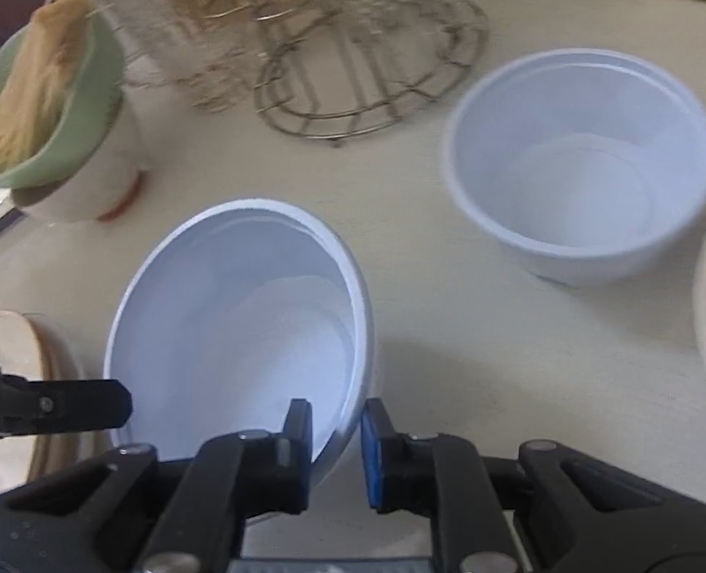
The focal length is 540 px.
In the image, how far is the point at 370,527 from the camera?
0.206 metres

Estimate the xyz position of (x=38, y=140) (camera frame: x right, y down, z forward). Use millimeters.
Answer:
(-213, -99, 311)

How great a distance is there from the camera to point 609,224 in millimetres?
232

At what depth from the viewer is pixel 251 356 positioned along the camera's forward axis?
19.9 cm

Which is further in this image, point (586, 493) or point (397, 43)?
point (397, 43)

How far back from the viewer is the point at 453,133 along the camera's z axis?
23.4 cm

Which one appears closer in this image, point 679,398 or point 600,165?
point 679,398

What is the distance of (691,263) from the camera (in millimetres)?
207

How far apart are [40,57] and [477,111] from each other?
0.838 feet

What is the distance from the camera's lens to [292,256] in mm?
192

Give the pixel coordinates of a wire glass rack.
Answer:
(360, 28)

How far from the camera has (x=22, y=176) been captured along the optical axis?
0.981 ft

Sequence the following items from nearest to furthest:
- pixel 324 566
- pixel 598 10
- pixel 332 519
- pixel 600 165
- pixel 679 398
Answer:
pixel 324 566 < pixel 679 398 < pixel 332 519 < pixel 600 165 < pixel 598 10

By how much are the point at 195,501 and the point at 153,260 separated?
146 mm

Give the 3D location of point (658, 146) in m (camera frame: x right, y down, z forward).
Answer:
(0.148, -0.066, 0.223)

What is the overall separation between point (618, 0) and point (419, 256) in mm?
245

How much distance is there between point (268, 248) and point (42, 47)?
0.213 meters

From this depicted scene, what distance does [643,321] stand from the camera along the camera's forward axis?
0.205 meters
